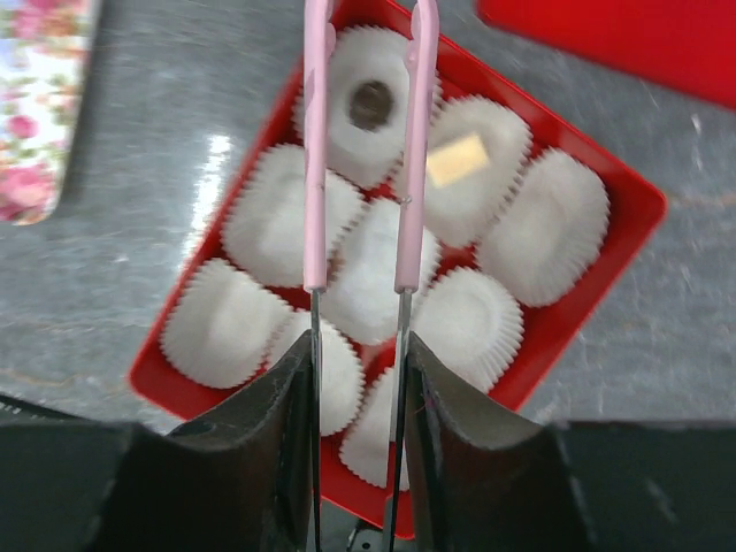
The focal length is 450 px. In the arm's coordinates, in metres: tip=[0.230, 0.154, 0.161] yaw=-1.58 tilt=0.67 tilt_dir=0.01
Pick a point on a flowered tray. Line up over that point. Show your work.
Flowered tray: pixel (47, 35)
Going straight down, the gripper lands at: (364, 264)
Error right in the image ≈ -0.188 m
Error up in the image ≈ 0.139 m
Image right, in the arm's axes = (cos(yaw), sin(yaw)) = (cos(-1.58), sin(-1.58)) = (-0.009, -1.000)
Image up, in the arm's axes = (-sin(yaw), cos(yaw)) = (1.000, -0.009)
Move = error right × image right + error up × image up = -0.188 × (-0.009, -1.000) + 0.139 × (1.000, -0.009) = (0.141, 0.187) m
Target = tip + move = (0.230, 0.154) + (0.141, 0.187) = (0.371, 0.341) m
Distance to move = √(0.141² + 0.187²) = 0.234 m
Lined up before the move (within 0.02 m)? 0.234 ≥ 0.02, so no
